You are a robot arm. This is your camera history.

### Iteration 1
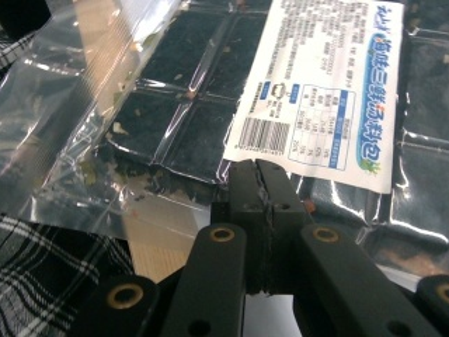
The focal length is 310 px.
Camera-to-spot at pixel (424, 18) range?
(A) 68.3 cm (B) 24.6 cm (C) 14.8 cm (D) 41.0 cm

C

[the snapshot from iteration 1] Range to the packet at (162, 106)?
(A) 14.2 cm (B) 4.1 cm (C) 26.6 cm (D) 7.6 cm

A

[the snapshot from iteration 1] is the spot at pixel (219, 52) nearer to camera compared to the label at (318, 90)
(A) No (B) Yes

A


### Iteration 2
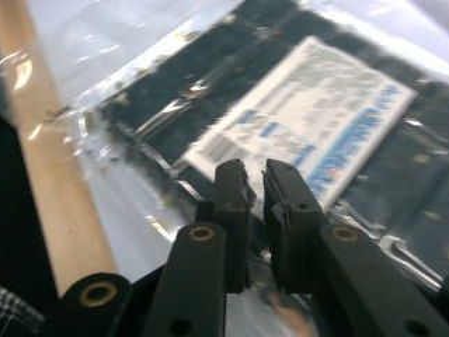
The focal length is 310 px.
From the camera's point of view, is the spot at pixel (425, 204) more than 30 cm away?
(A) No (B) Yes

A

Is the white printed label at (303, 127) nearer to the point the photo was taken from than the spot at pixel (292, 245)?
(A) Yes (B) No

B

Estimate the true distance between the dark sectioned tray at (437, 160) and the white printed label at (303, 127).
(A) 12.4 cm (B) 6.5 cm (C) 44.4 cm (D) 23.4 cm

B

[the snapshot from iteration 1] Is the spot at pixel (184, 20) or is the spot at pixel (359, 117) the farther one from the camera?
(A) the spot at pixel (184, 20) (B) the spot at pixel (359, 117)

A

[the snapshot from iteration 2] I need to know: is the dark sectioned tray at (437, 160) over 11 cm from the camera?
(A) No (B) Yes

B

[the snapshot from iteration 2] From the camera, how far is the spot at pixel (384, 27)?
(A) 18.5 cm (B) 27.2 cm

A

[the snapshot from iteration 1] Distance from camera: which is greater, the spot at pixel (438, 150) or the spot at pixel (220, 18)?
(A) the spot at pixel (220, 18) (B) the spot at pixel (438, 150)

A

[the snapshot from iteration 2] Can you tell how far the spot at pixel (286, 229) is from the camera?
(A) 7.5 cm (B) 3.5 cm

A

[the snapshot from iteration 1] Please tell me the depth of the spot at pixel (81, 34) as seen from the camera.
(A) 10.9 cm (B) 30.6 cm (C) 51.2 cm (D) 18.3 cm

D

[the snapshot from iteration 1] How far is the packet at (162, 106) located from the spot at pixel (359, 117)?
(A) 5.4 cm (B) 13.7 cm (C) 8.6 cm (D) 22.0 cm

C

